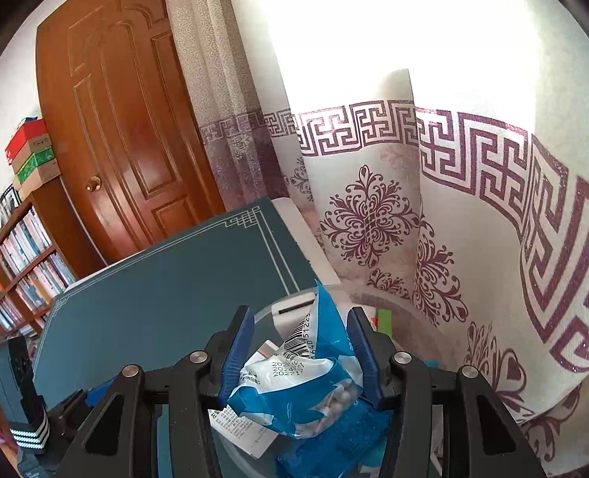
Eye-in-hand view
Comparing the spot at x=262, y=176 with the green mat at x=163, y=297, the nearer to the camera is the green mat at x=163, y=297.
The estimated depth of the patterned white-and-purple curtain at x=434, y=227 from the camera is 15.3cm.
The depth of the brown wooden door at x=124, y=142 is 75.2cm.
The patterned white-and-purple curtain at x=434, y=227 and the green mat at x=163, y=297 sit about 41.1cm from each other.
Between the spot at x=125, y=90 and the spot at x=427, y=235, the one lying at greater depth is the spot at x=125, y=90.
Seen from the camera, the spot at x=475, y=340 lies at a depth of 12.0cm.
The straight-line distance between the spot at x=188, y=310 and the brown wooden door at x=124, y=142 is 86.7cm.
By my estimate, the spot at x=188, y=310 is 32.8cm from the camera.
